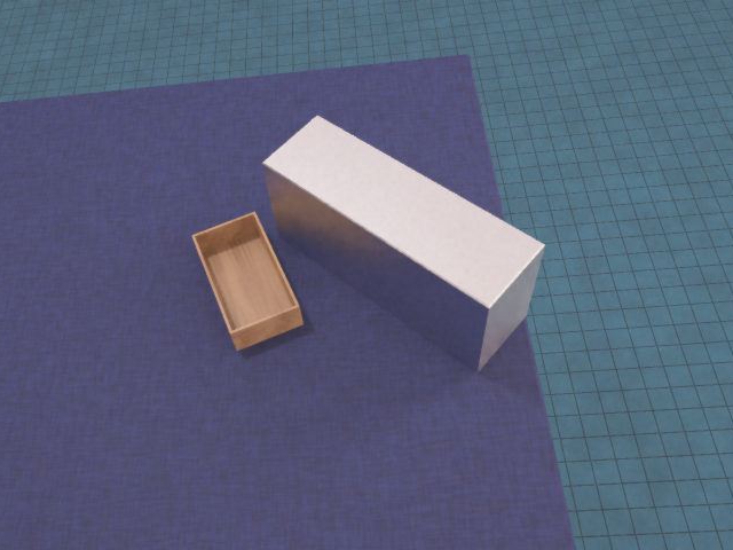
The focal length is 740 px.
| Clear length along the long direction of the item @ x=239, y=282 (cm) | 8.2 |
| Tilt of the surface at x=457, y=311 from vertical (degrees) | 0 |
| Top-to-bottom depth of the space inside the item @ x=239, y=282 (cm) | 2.1 |
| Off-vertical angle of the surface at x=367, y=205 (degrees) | 90 |
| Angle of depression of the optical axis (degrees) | 56 |
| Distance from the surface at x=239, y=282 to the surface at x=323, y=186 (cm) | 10.1 |
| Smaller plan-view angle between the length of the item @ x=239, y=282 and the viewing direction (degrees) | 21 |
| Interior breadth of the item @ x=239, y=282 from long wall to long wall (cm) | 4.3 |
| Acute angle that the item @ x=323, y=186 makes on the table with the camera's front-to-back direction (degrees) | 46 |
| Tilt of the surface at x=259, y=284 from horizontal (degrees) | 0 |
